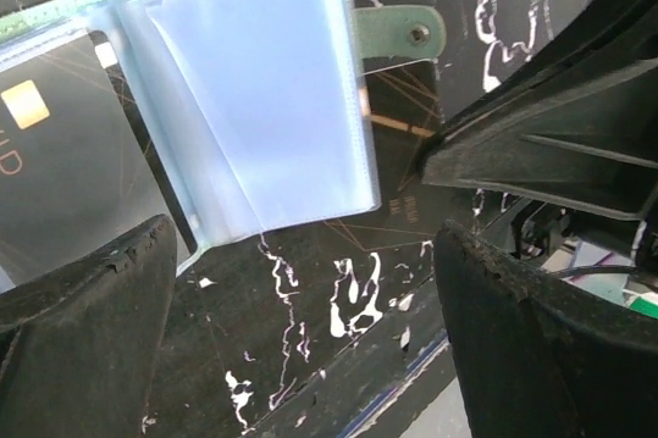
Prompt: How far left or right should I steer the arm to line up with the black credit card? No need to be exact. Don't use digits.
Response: Left by seven centimetres

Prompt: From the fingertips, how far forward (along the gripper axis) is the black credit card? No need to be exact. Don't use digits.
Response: One centimetre

